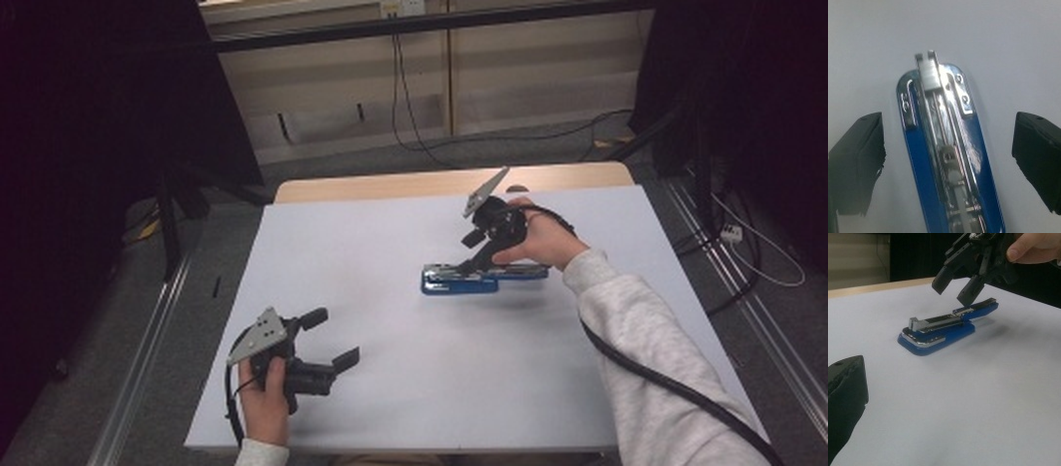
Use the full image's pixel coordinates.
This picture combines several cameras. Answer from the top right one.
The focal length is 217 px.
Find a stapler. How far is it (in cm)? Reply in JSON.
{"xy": [943, 143], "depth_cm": 13.6}
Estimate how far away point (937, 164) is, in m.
0.132
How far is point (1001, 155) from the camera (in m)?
0.155
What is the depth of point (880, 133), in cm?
9.2
